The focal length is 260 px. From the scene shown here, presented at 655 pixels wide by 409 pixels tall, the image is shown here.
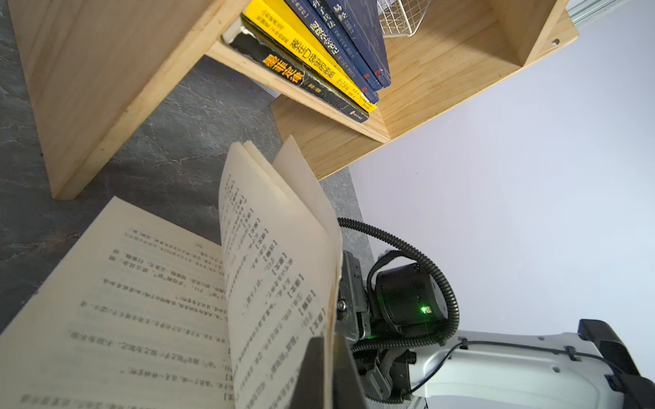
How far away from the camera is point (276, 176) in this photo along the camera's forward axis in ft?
0.469

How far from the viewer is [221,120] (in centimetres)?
43.3

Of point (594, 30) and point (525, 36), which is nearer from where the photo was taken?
point (525, 36)

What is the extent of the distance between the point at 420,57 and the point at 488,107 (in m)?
0.439

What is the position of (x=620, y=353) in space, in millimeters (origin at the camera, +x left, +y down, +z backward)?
(-278, 132, -253)

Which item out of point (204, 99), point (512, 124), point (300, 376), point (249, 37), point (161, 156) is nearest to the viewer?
point (300, 376)

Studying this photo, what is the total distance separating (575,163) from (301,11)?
778mm

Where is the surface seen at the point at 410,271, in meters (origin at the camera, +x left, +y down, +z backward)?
(-0.084, 0.064, -0.265)

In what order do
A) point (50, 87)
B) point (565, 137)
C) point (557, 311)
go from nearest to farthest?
point (50, 87) → point (557, 311) → point (565, 137)

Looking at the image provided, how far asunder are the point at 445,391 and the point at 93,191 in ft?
1.343

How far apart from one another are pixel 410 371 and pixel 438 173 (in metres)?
0.621

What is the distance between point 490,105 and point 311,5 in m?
0.761

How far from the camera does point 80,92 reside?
182 millimetres

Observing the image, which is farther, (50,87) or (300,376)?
(50,87)

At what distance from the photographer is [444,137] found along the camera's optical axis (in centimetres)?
79.9

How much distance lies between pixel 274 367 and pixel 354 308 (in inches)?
4.34

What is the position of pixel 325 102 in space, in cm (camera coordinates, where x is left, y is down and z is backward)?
(0.2, -9.0, -24.2)

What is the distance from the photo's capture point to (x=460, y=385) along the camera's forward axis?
27.8 cm

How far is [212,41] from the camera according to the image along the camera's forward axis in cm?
13.3

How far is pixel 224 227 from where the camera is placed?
163mm

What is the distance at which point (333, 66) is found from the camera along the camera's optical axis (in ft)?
0.663

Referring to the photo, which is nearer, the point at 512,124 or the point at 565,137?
the point at 565,137

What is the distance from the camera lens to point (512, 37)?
1.186 feet
